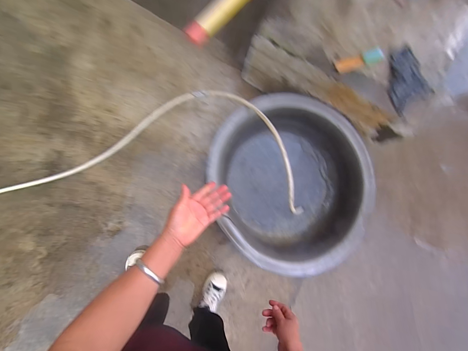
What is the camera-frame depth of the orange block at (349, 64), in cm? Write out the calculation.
Edge pixels: (334, 67), (363, 61)
True span across the view ≈ 11.9 cm
Span in the image = √((363 − 334)² + (67 − 61)²) = 30 px
Focal length ≈ 210 px
Depth = focal length × true span / span in the image = 210 × 11.9 / 30 = 83.3 cm
